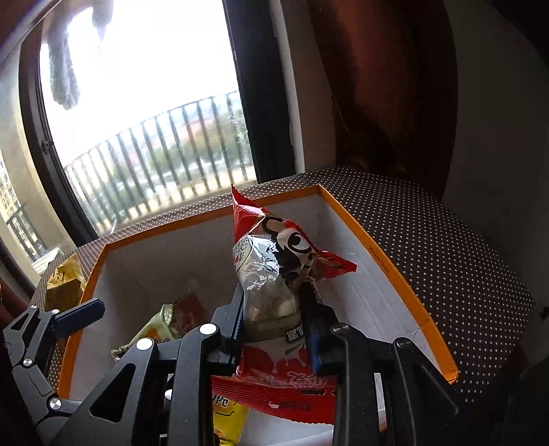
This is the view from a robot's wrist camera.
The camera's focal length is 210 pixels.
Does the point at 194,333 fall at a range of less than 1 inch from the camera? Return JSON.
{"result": false}
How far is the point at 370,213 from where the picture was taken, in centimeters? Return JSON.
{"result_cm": 35.4}
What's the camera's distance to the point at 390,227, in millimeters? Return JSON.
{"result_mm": 316}
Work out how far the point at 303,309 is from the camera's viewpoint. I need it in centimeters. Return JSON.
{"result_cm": 9.0}
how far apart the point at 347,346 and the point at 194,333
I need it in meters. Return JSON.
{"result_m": 0.059}
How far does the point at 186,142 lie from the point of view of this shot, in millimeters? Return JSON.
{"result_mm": 571}
